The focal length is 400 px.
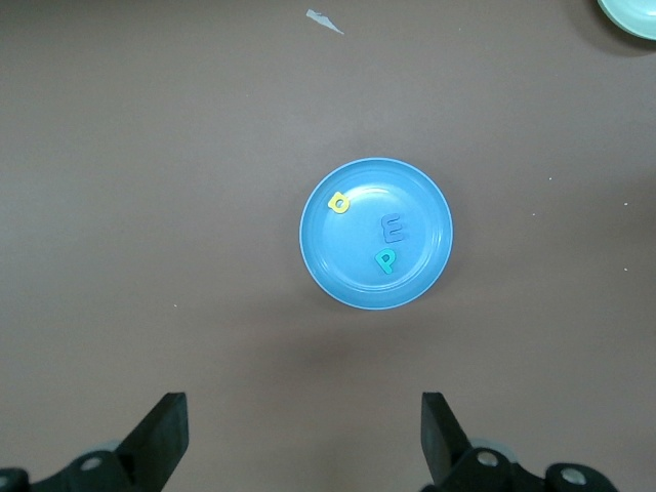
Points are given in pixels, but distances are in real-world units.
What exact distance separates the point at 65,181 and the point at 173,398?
0.524m

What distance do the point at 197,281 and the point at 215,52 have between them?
30.5 centimetres

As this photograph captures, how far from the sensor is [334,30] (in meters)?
0.508

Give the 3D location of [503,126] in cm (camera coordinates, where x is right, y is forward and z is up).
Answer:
(22.6, 51.7, 16.2)

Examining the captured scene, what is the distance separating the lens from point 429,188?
0.508m

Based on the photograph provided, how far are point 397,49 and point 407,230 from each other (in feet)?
0.765

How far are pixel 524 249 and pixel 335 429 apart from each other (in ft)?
1.203

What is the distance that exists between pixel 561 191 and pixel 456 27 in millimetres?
254

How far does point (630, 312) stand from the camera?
1.781ft

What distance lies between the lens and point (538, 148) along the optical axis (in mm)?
519

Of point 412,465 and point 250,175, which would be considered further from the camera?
point 412,465

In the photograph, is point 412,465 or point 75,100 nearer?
point 75,100

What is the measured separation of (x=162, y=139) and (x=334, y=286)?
302 mm

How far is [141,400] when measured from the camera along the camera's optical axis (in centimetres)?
57.3

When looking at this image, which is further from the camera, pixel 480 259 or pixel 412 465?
pixel 412 465

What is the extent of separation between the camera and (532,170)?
523mm

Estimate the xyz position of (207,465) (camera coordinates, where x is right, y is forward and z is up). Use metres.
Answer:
(-0.183, 0.583, -0.319)

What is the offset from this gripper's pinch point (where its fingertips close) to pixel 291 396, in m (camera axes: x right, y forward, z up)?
(-0.046, 0.403, -0.146)

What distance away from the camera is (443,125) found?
0.519m

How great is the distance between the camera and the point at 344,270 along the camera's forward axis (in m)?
0.536

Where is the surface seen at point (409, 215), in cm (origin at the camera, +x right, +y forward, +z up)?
(10.3, 52.5, 4.6)

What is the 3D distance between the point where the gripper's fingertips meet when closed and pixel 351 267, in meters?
0.375

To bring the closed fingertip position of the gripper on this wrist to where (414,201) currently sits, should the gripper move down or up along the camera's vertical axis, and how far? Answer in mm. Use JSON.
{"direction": "up", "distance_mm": 127}

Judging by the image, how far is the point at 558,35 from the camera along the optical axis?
50.3 centimetres

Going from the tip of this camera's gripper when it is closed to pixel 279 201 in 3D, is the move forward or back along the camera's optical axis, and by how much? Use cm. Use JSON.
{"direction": "forward", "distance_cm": 37.1}
